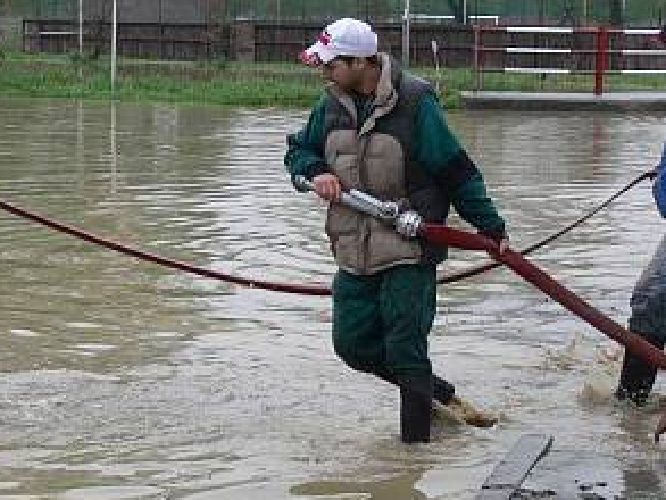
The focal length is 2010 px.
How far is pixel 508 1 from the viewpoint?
77871 mm

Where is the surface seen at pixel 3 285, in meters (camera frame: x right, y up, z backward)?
(-2.01, -0.22, -12.16)

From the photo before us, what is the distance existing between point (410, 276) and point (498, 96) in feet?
82.7

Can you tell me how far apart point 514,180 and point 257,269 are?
6.77m

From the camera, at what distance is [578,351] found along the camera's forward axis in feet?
33.1

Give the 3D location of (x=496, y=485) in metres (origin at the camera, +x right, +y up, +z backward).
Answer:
(0.56, -0.80, -6.88)

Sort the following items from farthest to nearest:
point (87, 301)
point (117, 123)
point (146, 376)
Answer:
point (117, 123) → point (87, 301) → point (146, 376)

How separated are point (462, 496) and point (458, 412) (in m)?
1.15

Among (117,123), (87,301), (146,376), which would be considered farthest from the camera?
(117,123)

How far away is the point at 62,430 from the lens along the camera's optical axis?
8227 mm

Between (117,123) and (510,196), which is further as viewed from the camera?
(117,123)

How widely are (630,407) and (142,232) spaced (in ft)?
21.7

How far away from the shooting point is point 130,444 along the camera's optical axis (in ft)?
26.2

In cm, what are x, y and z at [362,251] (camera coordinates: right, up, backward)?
(11, 0, -764)

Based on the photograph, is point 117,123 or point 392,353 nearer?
point 392,353

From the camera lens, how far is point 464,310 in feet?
38.0

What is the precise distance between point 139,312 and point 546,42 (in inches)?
1277

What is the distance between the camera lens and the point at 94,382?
9208 millimetres

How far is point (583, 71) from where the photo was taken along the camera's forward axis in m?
41.4

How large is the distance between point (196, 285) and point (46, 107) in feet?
63.0

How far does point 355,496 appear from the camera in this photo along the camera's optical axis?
23.6 feet

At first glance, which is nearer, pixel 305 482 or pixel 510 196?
pixel 305 482

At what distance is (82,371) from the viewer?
9499 mm
